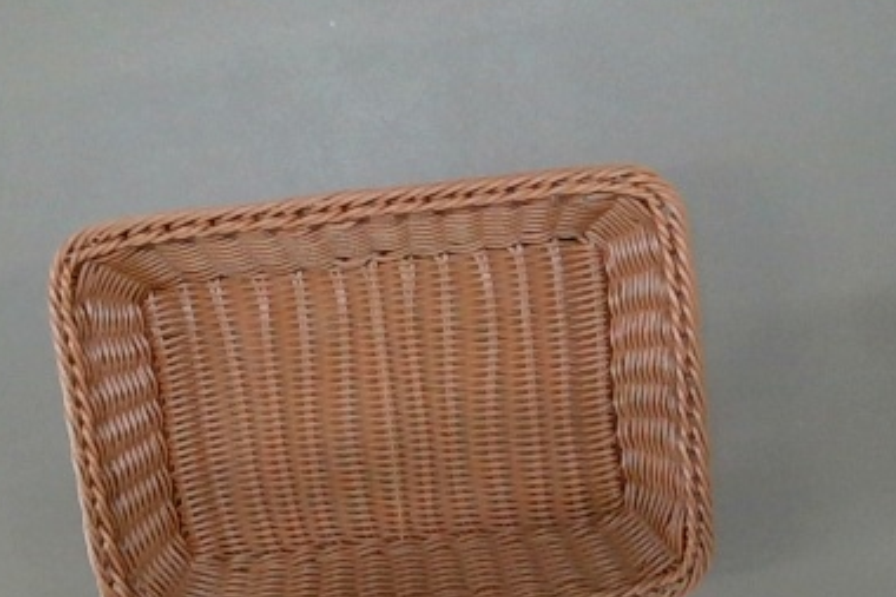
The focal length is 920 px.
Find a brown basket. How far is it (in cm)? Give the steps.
Location: (380, 411)
Opposite edges: (73, 445), (699, 379)
Apparent span = √((699 − 73)² + (445 − 379)²) = 629 px
Real span ≈ 34.0 cm
Depth = focal length × real span ÷ apparent span = 920 × 34.0 ÷ 629 = 49.7 cm
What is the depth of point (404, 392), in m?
0.55
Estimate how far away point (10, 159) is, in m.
0.54
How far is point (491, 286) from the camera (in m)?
0.54
